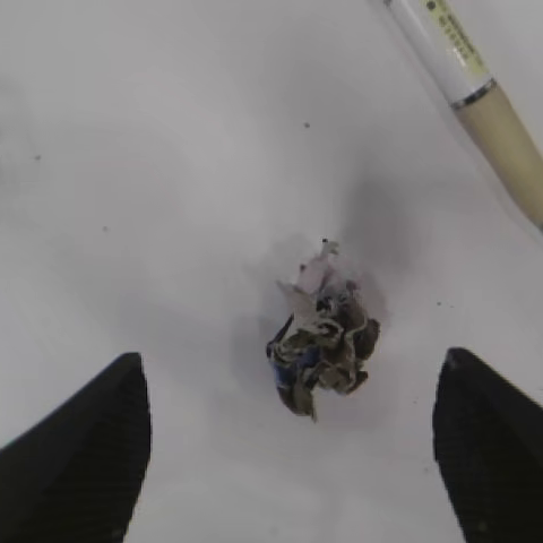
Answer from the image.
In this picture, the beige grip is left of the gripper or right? right
